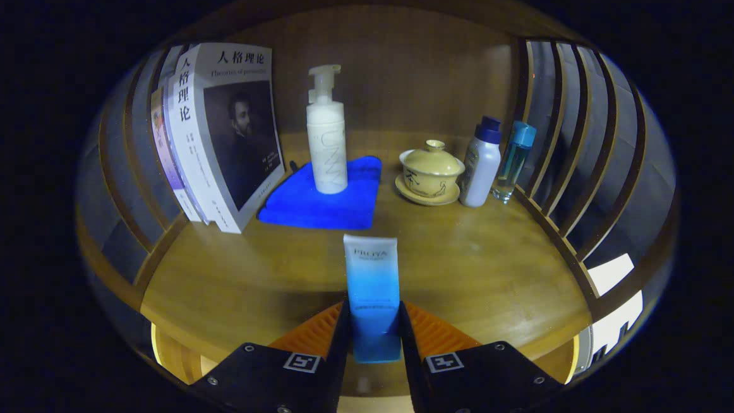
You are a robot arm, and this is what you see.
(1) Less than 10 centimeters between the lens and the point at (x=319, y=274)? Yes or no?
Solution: no
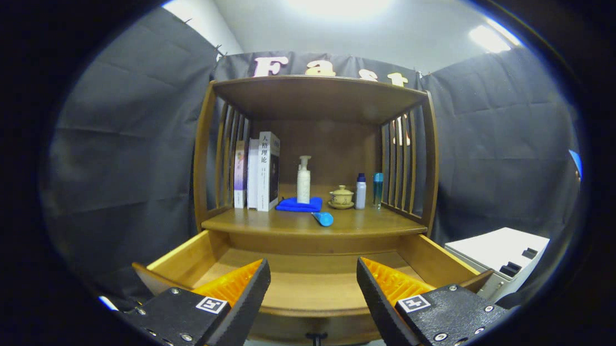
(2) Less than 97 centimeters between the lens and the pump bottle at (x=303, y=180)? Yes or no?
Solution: yes
